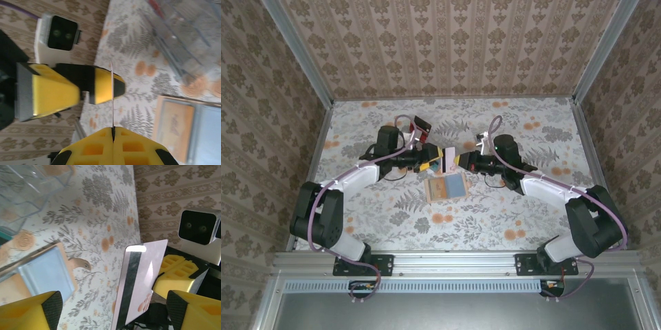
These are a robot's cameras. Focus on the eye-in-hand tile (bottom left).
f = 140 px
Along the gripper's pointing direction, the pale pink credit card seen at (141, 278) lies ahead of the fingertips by 2 centimetres.
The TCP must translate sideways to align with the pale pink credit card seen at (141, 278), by 2 centimetres right.
